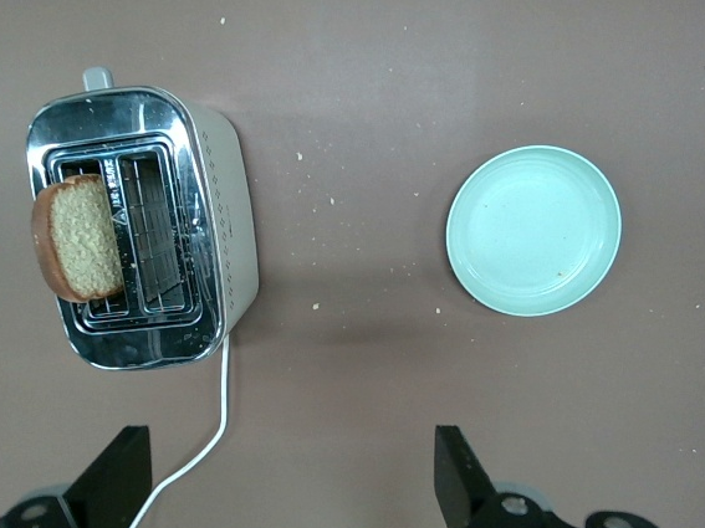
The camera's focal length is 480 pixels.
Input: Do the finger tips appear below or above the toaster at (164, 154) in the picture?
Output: below
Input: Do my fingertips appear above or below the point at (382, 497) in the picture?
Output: above
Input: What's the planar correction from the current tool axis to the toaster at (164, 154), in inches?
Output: 4.9 in to the left, 4.9 in up
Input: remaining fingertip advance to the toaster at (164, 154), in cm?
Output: 24.8 cm
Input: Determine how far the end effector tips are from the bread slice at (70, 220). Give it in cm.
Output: 31.2 cm
